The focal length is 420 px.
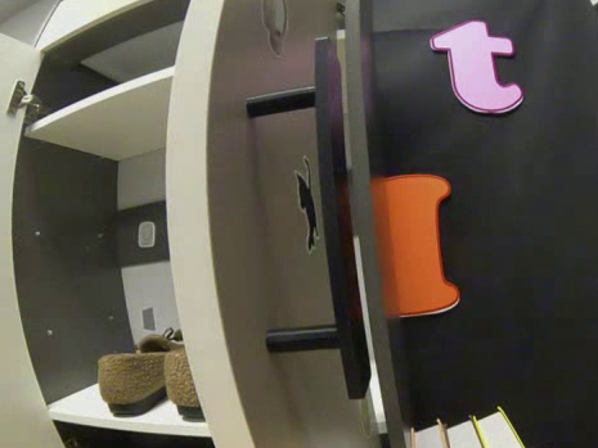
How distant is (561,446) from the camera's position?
2.056 feet

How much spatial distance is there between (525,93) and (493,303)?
55.0 centimetres

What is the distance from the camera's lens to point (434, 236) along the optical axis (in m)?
0.768

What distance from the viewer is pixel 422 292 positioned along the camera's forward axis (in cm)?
75.7

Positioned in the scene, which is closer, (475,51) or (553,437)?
(553,437)

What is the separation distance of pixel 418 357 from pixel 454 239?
0.283 meters

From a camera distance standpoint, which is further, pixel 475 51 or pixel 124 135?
pixel 475 51

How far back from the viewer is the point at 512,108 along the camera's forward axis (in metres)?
0.783

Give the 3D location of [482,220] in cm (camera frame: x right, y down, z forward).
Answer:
(36.4, -1.4, 76.0)

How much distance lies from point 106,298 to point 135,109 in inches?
14.77

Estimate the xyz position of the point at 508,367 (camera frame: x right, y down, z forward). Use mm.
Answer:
(412, 331, 698)

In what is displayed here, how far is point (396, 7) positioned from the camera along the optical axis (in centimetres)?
90.6

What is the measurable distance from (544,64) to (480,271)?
60.1 centimetres

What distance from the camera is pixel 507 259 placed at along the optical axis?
735mm

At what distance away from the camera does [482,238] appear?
2.474 ft

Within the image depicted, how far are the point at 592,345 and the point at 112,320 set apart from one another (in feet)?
3.173

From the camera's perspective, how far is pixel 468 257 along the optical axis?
75.5 cm

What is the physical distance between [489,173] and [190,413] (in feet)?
2.386

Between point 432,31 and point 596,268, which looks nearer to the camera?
point 596,268

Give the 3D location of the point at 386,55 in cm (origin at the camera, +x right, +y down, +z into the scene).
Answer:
(16.9, -44.4, 86.2)

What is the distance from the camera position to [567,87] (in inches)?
30.26
